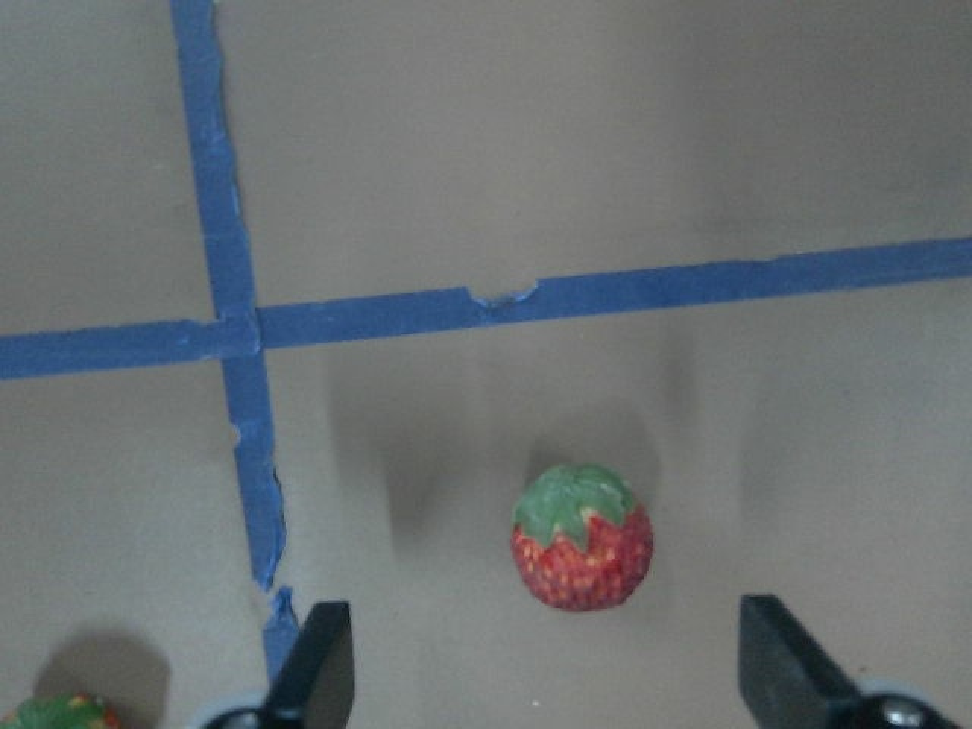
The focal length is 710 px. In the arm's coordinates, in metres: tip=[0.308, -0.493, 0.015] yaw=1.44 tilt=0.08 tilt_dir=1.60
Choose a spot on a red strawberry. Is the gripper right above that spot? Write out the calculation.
Red strawberry: pixel (582, 542)
Going straight down, the gripper lands at: (531, 585)
Error right in the image ≈ 0.008 m
Error up in the image ≈ 0.021 m
Image right, in the arm's axes = (cos(yaw), sin(yaw)) = (cos(1.44), sin(1.44)) = (0.130, 0.991)
Image up, in the arm's axes = (-sin(yaw), cos(yaw)) = (-0.991, 0.130)
Move = error right × image right + error up × image up = 0.008 × (0.130, 0.991) + 0.021 × (-0.991, 0.130) = (-0.020, 0.011) m
Target = tip + move = (0.308, -0.493) + (-0.020, 0.011) = (0.288, -0.482) m
Distance to move = √((-0.020)² + 0.011²) = 0.023 m
Lined up (within 0.02 m)? 0.023 ≥ 0.02, so no
